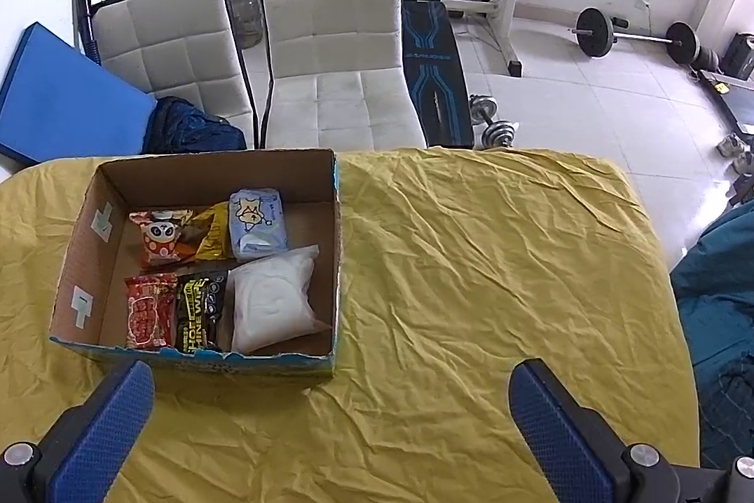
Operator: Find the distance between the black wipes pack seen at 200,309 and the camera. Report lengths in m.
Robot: Depth: 0.501 m.
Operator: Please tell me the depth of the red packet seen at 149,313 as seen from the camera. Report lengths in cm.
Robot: I'd say 50.5 cm.
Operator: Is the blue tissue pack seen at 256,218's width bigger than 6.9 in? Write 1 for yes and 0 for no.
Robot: 0
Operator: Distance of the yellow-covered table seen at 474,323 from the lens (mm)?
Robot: Around 521 mm.
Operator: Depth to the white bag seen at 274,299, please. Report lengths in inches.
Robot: Depth: 18.9 in.
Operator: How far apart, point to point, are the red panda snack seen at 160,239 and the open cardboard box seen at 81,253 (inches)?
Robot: The distance is about 4.4 in.
